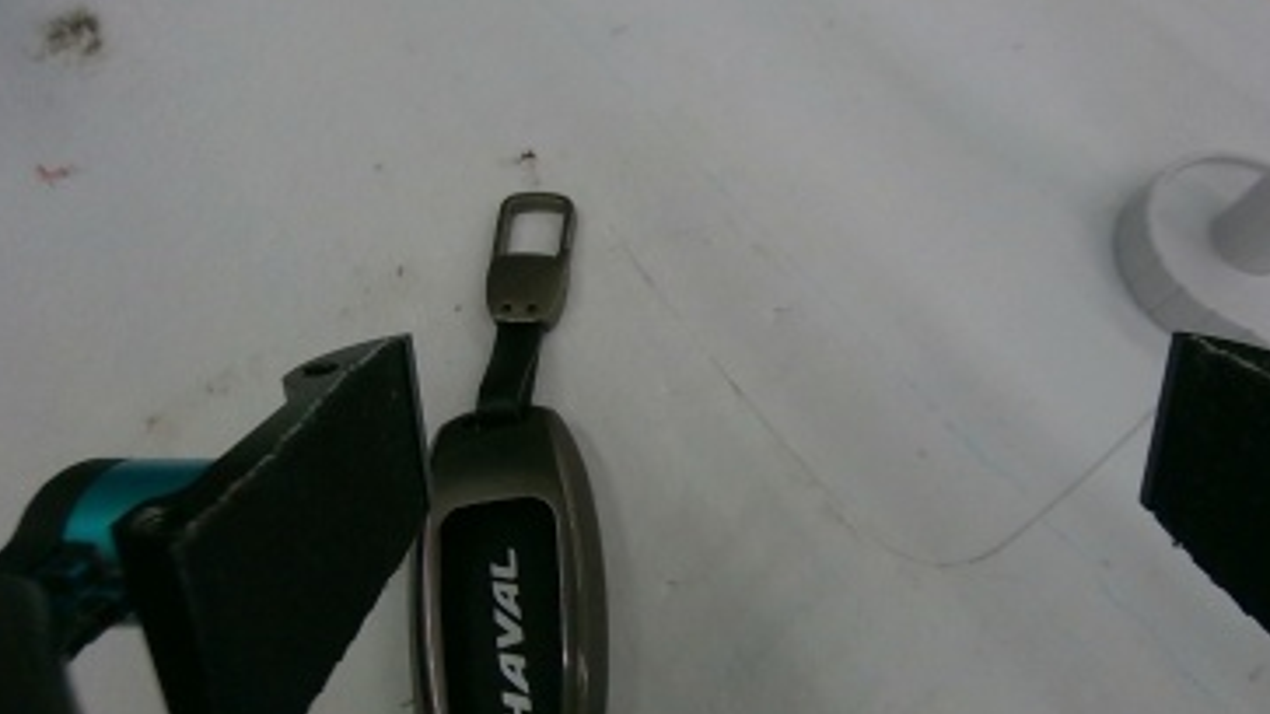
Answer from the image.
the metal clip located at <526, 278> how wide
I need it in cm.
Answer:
2.0 cm
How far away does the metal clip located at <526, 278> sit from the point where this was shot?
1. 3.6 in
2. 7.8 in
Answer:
2
